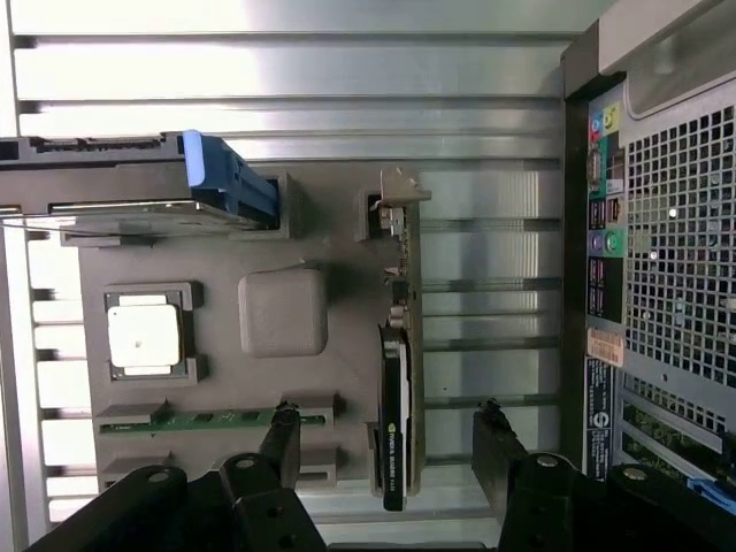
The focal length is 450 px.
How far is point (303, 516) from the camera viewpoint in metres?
0.080

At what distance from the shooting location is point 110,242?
0.248 metres

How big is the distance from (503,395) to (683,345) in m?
0.125

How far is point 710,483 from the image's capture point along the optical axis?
0.186m

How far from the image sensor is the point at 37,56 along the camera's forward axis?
0.286 m

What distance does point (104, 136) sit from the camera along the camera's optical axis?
29.0cm

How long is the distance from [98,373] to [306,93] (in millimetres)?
224

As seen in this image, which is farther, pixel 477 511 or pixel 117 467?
pixel 477 511

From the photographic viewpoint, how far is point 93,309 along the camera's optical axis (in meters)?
0.286

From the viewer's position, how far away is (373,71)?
0.289 metres

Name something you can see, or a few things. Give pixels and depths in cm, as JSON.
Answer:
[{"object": "blue bracket", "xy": [231, 177], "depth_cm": 14.8}, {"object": "square processor", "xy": [144, 336], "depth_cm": 27.4}, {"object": "gpu", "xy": [393, 397], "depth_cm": 22.2}, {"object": "green memory stick", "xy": [197, 420], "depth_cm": 28.1}]

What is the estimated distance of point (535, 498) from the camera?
87 millimetres

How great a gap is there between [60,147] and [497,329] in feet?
0.840

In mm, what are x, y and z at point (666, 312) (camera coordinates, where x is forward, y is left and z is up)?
(214, -143, -15)

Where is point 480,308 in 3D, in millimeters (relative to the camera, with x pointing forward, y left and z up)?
(302, -75, -18)

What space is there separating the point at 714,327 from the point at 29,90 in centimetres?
40.0

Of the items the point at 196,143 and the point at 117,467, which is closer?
the point at 196,143

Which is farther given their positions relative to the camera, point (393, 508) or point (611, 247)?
point (611, 247)
